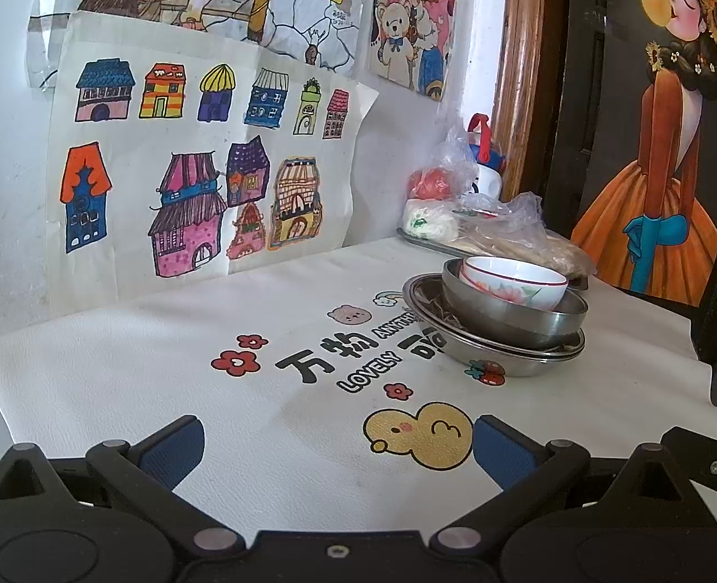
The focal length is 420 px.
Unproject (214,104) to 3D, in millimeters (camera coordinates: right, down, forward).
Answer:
(-128, -173, 335)

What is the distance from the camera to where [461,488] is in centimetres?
19.7

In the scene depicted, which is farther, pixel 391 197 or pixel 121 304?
pixel 391 197

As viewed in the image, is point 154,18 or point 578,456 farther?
point 154,18

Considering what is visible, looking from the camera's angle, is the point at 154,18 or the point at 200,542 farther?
the point at 154,18

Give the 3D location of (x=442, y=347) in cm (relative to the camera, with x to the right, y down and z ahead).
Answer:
(6.8, 4.4, 32.6)

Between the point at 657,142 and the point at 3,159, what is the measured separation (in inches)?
51.52

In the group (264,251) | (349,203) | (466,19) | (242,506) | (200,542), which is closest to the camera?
(200,542)

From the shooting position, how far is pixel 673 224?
3.134 feet

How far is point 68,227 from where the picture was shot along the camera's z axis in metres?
0.260

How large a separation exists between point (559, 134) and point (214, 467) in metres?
1.017

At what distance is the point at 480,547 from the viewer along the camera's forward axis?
0.054 meters

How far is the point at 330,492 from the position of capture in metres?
0.184

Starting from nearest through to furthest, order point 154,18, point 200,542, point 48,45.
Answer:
point 200,542 < point 48,45 < point 154,18

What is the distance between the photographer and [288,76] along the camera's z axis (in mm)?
397

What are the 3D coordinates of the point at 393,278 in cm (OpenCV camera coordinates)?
(4.0, -1.5, 48.3)

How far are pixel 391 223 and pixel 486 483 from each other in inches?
20.43

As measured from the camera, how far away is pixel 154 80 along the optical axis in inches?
10.95

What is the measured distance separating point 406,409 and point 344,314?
0.137m

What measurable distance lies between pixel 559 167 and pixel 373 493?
3.183ft

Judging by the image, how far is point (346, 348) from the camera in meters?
0.316

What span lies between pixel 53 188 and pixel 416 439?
12.08 inches

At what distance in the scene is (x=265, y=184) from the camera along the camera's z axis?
1.398 ft
